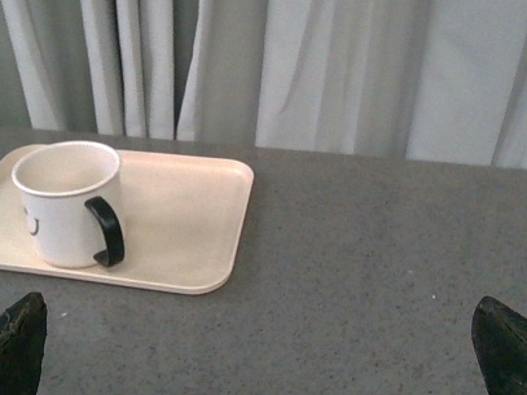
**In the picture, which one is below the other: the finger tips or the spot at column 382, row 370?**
The spot at column 382, row 370

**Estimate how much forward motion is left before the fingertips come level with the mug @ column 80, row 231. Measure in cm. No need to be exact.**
About 30 cm

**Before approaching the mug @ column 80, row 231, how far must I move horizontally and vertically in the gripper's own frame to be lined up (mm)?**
128 mm left; 182 mm down

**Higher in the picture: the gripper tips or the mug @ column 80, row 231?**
The mug @ column 80, row 231

